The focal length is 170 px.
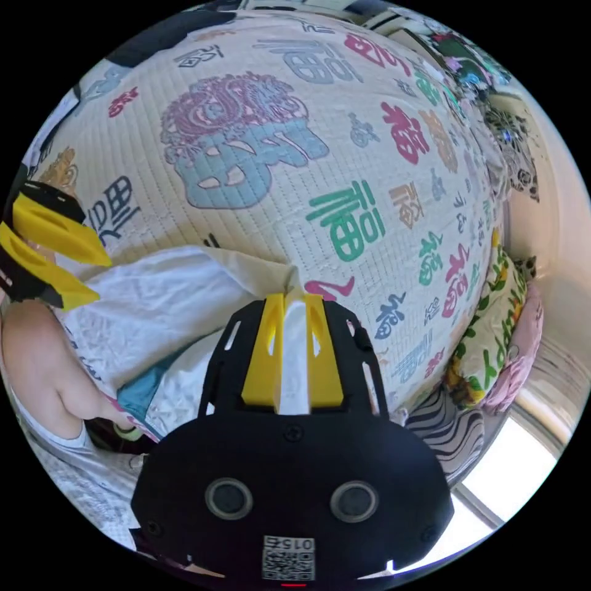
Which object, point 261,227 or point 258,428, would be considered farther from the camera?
point 261,227

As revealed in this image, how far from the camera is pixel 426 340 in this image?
39.9cm

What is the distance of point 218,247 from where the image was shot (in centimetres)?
17.2

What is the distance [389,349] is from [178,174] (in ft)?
1.485

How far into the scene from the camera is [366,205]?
0.215 metres

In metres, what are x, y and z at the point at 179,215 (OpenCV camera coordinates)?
(-0.121, -0.088, 0.147)

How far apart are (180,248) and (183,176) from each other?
0.079 meters

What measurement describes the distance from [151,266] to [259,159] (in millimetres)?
167

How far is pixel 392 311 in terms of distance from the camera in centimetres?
29.1

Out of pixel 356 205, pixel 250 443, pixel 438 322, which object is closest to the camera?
pixel 250 443

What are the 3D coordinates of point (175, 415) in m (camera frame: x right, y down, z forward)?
(-0.197, 0.195, 0.207)

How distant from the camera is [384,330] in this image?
301mm

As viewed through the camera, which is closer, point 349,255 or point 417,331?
point 349,255

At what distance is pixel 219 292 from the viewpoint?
185 mm

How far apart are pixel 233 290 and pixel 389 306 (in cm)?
25.8

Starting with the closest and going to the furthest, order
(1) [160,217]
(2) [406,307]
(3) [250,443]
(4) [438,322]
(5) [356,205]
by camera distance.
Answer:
1. (3) [250,443]
2. (1) [160,217]
3. (5) [356,205]
4. (2) [406,307]
5. (4) [438,322]

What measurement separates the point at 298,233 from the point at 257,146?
116 millimetres

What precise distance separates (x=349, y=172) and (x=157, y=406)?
17.77 inches

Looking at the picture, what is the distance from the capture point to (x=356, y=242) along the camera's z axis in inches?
8.90

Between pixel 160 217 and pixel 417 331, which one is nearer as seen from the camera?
pixel 160 217

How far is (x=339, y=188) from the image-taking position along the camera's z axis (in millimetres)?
195

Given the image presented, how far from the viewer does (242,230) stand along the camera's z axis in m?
0.175

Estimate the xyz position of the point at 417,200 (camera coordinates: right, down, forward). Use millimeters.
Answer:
(229, -183, 243)
